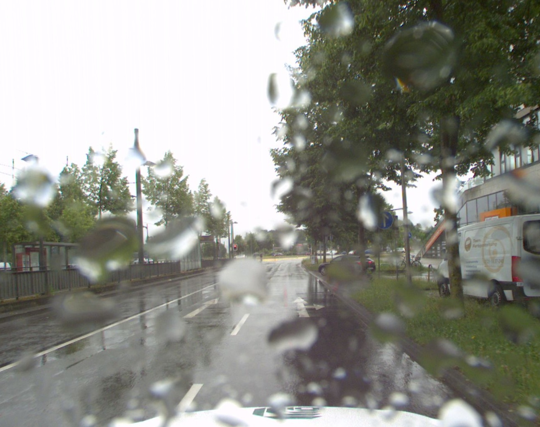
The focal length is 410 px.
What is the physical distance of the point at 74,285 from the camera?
1498 cm

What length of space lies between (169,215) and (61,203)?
36716 millimetres

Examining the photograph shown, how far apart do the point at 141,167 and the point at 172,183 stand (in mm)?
4609

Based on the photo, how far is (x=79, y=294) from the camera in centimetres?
1493

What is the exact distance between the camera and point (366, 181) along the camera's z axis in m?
16.4

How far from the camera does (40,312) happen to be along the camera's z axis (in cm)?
1161

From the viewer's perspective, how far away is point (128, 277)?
65.8 ft

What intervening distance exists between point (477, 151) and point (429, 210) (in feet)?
10.7

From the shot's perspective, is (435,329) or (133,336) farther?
(133,336)

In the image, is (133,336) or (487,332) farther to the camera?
(133,336)

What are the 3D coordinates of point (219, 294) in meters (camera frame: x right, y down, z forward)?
(-7.72, 12.47, 61.91)

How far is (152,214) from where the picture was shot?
1083 inches

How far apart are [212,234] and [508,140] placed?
141ft

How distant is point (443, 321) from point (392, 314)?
168 cm

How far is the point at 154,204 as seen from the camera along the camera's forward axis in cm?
2777

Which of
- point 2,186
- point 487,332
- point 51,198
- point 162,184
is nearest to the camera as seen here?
point 487,332

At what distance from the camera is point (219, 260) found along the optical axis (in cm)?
4609

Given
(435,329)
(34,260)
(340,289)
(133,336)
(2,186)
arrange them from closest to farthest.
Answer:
(435,329)
(340,289)
(133,336)
(34,260)
(2,186)

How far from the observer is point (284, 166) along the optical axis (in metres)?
18.9

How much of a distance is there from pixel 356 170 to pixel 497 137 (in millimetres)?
8273

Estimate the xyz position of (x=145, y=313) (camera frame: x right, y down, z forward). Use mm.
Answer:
(-3548, 2852, 11477)

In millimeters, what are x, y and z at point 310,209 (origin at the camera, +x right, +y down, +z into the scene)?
(3722, -287, 38004)

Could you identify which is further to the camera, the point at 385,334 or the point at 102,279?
the point at 102,279
